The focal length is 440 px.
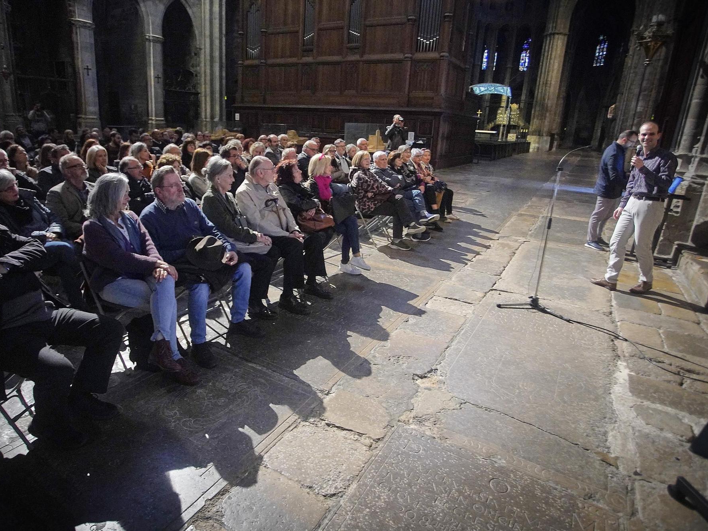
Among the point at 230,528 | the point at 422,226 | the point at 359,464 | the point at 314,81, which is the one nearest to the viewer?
the point at 230,528

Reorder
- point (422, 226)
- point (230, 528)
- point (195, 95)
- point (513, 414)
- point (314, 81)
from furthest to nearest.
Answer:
point (195, 95)
point (314, 81)
point (422, 226)
point (513, 414)
point (230, 528)

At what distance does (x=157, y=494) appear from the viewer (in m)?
1.96

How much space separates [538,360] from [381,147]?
9.53 meters

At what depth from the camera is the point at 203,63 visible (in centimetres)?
1797

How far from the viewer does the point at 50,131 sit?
36.9ft

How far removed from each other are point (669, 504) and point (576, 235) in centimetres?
573

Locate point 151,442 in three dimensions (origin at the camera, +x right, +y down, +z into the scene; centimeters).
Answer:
(-106, 93, 227)

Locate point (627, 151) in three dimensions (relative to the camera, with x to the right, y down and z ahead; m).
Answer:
(3.78, -1.58, 6.26)

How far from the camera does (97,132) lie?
9676 millimetres

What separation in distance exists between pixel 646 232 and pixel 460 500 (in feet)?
12.8

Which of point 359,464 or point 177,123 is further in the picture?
point 177,123

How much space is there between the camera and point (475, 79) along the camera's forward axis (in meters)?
30.9

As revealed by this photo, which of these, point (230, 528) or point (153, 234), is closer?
point (230, 528)

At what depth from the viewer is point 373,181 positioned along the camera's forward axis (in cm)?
578

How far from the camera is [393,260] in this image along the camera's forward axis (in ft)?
18.3

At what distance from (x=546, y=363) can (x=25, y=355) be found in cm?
326

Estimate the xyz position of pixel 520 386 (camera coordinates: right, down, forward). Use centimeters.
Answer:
(111, 81, 299)

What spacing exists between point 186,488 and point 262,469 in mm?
355

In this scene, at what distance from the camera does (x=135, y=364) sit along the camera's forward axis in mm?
2999

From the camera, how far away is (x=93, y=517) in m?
1.83

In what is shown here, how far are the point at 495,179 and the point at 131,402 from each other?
1237 cm
